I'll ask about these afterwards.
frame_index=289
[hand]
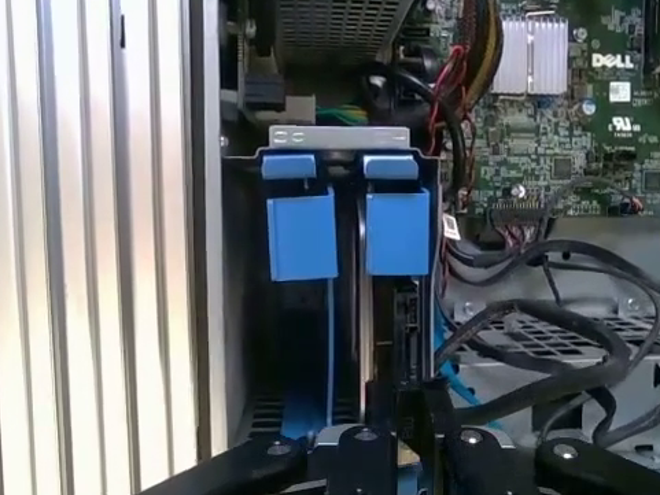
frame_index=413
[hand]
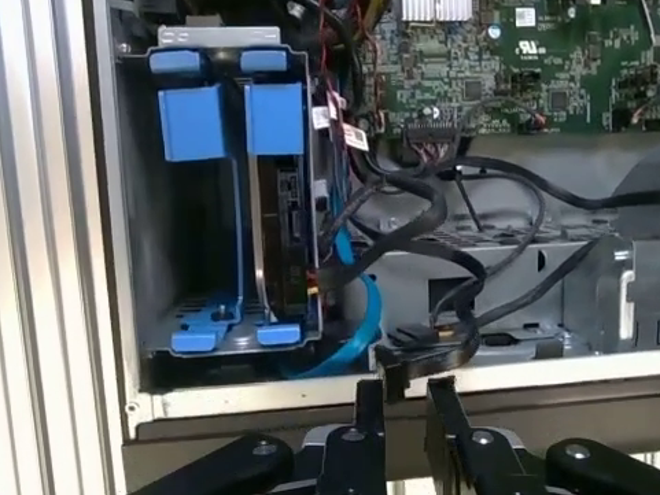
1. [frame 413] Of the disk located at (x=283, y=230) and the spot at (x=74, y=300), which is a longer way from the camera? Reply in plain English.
The spot at (x=74, y=300), it's more distant.
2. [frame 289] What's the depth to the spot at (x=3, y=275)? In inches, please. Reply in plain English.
Somewhere near 12.4 inches.
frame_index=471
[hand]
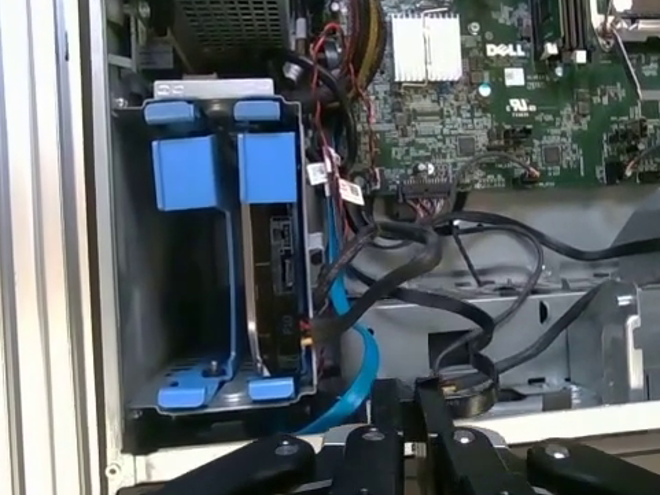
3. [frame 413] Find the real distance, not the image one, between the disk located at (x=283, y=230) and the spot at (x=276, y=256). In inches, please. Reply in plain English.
Straight line: 0.4 inches.
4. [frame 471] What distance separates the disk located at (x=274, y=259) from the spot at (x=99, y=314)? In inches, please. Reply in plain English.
Somewhere around 2.5 inches.
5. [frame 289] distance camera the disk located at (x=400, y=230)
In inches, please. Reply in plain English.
Its depth is about 6.7 inches.
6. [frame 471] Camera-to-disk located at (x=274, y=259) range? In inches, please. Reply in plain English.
Looks like 8.2 inches.
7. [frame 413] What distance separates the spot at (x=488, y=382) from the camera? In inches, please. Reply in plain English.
Roughly 8.2 inches from the viewpoint.
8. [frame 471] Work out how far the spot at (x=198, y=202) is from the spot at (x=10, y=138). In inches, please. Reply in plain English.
Close to 8.5 inches.
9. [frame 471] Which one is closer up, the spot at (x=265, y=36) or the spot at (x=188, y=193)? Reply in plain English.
The spot at (x=188, y=193) is the nearer one.
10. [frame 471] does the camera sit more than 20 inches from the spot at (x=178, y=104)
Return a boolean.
false
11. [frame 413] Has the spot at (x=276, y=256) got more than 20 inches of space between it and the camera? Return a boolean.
false
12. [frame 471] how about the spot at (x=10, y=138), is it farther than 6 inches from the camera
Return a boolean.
true
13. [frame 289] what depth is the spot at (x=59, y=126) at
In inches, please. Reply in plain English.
Looks like 12.3 inches.
